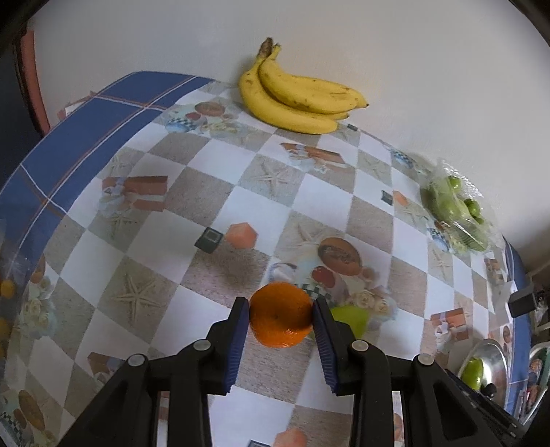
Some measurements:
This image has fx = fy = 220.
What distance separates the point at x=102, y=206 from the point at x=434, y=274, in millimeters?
428 millimeters
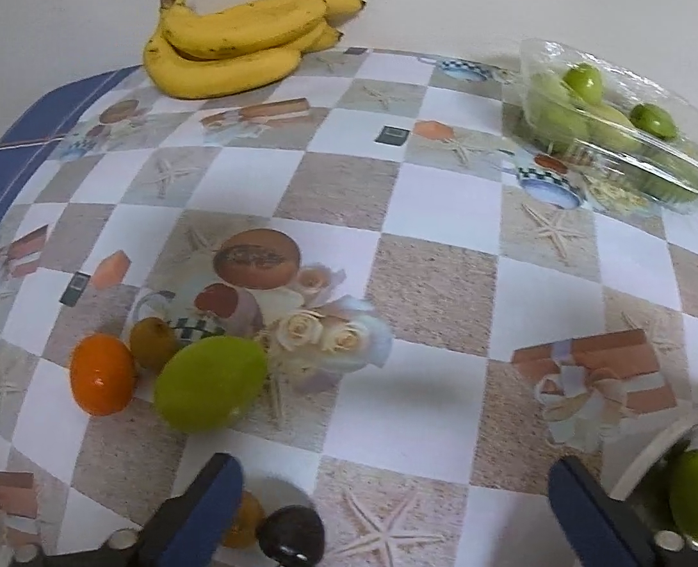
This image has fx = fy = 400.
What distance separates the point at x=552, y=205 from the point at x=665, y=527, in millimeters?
205 millimeters
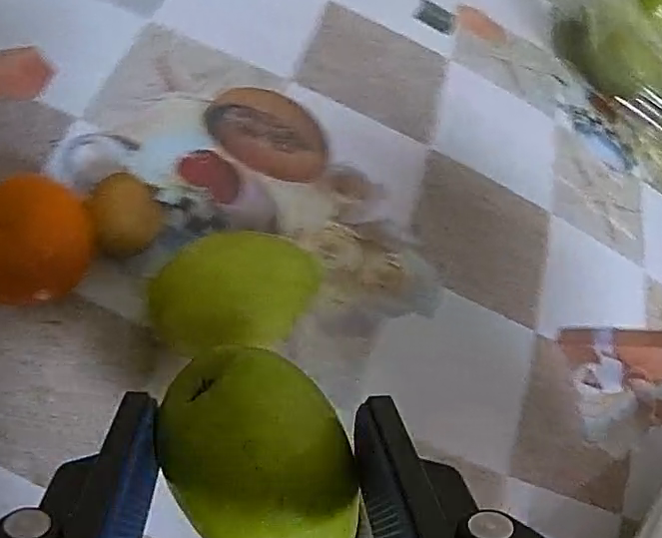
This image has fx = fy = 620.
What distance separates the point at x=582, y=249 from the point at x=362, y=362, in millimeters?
131 millimeters
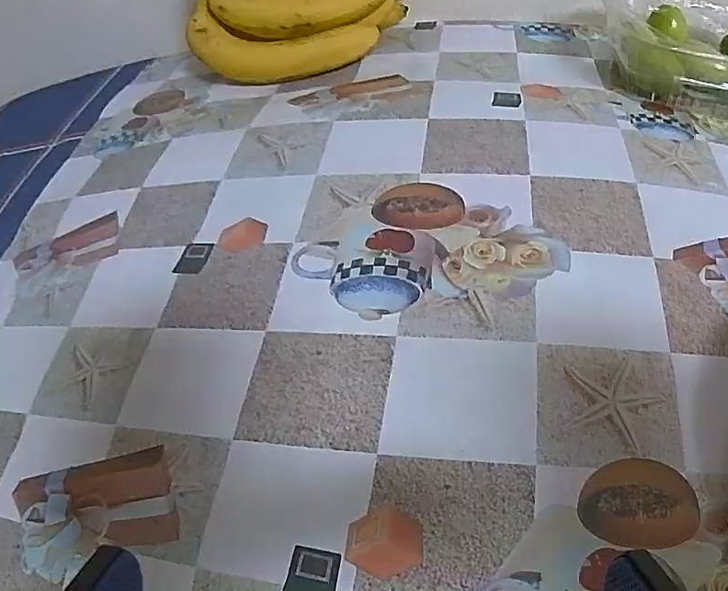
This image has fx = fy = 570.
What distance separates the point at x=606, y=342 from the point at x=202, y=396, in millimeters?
195 millimeters
